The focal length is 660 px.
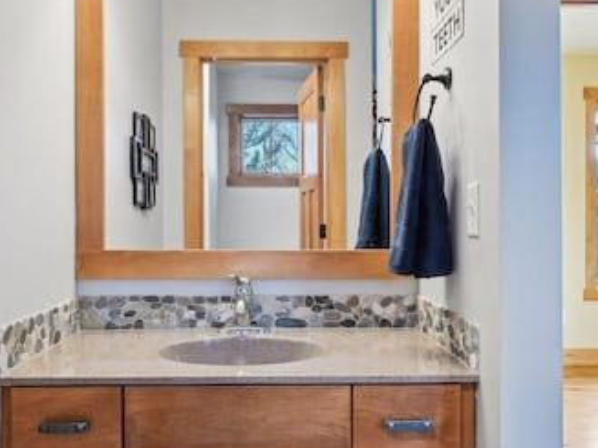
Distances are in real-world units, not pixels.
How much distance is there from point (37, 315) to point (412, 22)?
1398 mm

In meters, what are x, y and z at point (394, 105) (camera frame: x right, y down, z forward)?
(0.30, -0.37, 2.08)

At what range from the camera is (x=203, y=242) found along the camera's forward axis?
2.08 meters

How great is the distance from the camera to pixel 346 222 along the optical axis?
83.5 inches

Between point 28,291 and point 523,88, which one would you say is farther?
point 28,291

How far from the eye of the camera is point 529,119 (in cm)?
138

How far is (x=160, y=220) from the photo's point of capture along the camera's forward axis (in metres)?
2.10

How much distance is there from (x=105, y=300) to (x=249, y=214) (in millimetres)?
521

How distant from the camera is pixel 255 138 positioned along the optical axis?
215 cm

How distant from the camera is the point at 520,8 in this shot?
138cm

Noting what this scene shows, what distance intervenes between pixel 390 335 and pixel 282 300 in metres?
0.35

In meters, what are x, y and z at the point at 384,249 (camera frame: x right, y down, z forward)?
(0.27, 0.08, 2.09)

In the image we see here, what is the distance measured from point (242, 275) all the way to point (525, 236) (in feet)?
3.08

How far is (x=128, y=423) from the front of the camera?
150cm

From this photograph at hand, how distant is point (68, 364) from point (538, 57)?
1267 millimetres

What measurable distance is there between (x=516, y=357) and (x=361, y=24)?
1.21 m

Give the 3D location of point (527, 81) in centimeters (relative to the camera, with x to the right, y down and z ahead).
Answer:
(47, -29, 138)

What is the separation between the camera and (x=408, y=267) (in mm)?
1705

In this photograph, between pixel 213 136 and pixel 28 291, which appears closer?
pixel 28 291

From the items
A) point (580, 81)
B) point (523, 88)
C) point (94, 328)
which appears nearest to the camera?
point (523, 88)

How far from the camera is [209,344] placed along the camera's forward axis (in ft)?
6.23

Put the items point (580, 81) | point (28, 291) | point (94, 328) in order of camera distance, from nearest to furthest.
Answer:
point (28, 291)
point (94, 328)
point (580, 81)

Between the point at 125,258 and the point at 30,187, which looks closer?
the point at 30,187
